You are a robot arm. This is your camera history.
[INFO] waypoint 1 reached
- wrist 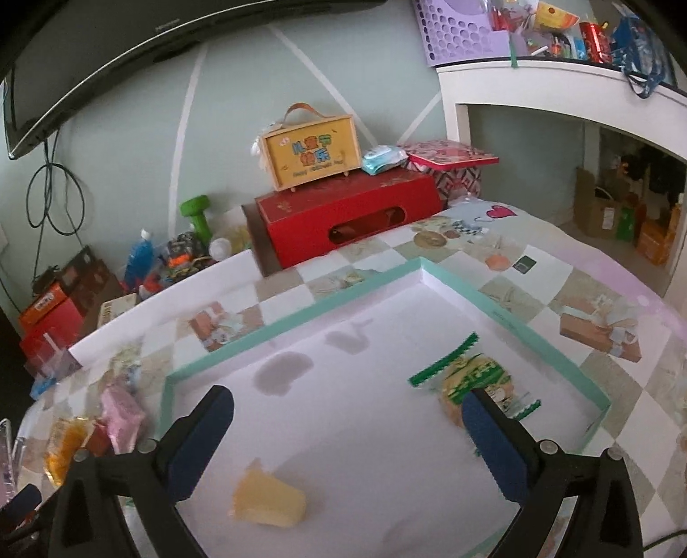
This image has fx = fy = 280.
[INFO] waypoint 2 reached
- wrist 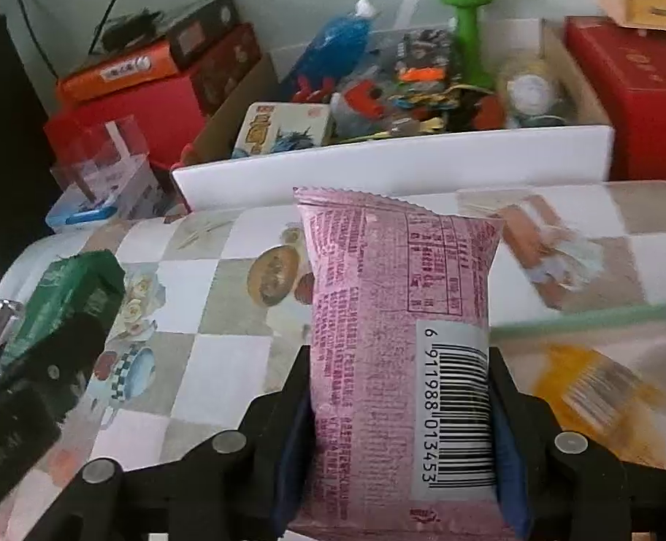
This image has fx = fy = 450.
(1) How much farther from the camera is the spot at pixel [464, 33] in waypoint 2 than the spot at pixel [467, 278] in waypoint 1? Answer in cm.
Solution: 22.3
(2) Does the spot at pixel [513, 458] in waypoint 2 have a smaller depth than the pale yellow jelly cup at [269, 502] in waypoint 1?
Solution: Yes.
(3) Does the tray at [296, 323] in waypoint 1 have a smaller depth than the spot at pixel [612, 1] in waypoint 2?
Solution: Yes.
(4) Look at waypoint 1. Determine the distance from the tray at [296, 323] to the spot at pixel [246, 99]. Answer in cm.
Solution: 56.2
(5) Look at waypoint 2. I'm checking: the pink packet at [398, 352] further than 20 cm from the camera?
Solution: No.
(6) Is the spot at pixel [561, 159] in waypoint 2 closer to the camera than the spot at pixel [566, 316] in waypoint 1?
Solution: No.
